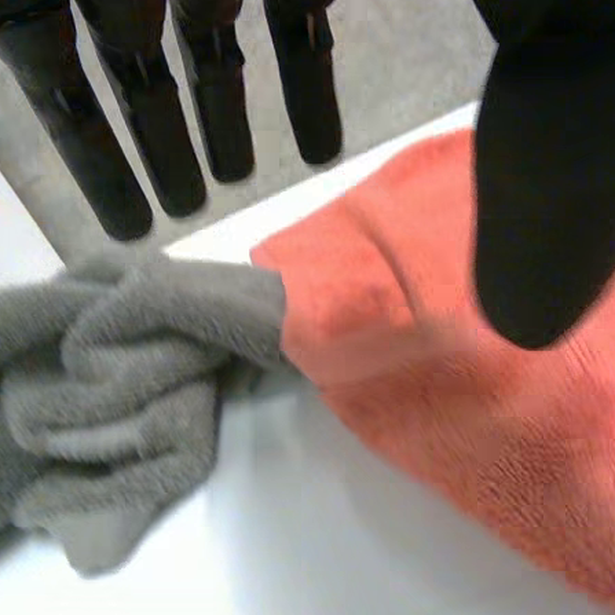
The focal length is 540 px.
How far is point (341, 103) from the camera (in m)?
0.61
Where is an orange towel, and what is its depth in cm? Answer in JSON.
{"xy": [593, 449], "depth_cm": 15.2}
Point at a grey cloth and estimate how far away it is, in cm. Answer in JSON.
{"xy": [51, 407], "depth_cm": 22.2}
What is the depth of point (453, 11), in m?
0.58
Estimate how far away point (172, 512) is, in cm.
20.8
